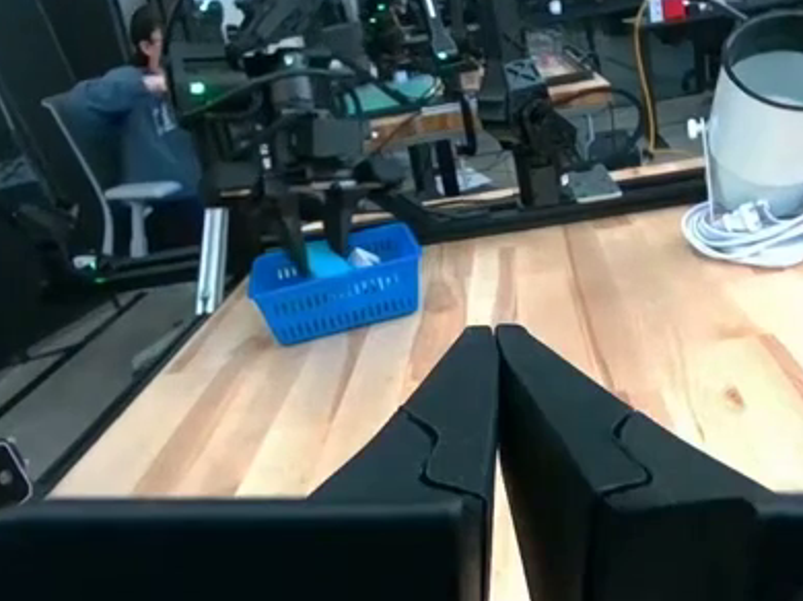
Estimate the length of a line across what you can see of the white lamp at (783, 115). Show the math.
Real span ≈ 20.6 cm
Endpoints: (771, 263), (792, 13)
Apparent span = √((792 − 771)² + (263 − 13)²) = 251 px
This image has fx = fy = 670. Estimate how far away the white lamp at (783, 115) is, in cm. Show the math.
Depth = focal length × real span / apparent span = 670 × 20.6 / 251 = 55.0 cm
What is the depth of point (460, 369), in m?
0.087
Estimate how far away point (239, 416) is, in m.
0.492
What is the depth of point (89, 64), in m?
3.400
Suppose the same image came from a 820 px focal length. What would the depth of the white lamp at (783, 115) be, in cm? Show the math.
Depth = focal length × real span / apparent span = 820 × 20.6 / 251 = 67.3 cm
